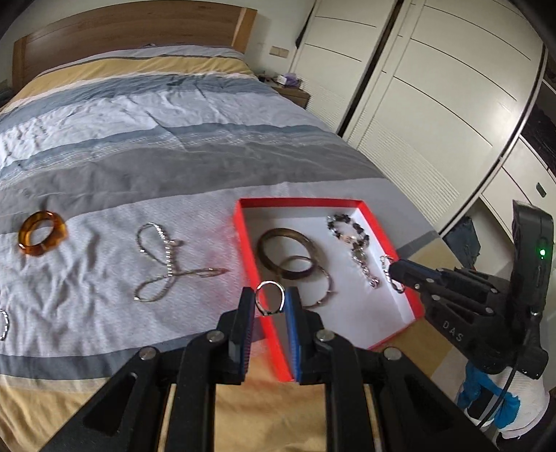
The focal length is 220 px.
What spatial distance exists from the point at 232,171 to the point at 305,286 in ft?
0.71

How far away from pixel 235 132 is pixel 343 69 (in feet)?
4.22

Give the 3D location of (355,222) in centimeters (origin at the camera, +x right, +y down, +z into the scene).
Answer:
(12.8, -0.6, 35.5)

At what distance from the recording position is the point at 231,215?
0.29 metres

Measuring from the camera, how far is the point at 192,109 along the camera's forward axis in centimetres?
51.6

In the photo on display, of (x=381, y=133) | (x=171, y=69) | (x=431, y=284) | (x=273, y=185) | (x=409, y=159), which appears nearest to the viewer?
(x=431, y=284)

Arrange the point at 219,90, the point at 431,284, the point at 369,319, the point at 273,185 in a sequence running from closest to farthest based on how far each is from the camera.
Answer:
the point at 431,284
the point at 369,319
the point at 273,185
the point at 219,90

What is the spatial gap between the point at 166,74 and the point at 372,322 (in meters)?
1.16

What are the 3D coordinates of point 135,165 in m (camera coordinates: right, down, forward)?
(-0.235, -0.104, 0.306)

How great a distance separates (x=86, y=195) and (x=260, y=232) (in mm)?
267

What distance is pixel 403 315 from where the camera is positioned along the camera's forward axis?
26.3 cm

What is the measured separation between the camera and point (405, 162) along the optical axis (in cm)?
106.6

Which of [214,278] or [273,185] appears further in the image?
[273,185]

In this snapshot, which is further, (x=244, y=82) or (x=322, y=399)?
(x=244, y=82)

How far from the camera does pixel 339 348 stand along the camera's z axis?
66 mm

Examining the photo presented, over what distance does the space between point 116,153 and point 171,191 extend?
0.17 m

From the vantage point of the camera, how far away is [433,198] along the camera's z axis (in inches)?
37.73

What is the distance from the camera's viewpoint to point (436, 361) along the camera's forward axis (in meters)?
0.22

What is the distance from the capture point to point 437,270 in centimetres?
16.8

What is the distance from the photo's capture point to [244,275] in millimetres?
238

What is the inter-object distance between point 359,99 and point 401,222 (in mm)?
1186

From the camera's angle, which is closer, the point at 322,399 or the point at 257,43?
the point at 322,399

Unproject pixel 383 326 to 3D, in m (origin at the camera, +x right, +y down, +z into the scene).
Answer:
(0.140, 0.130, 0.248)
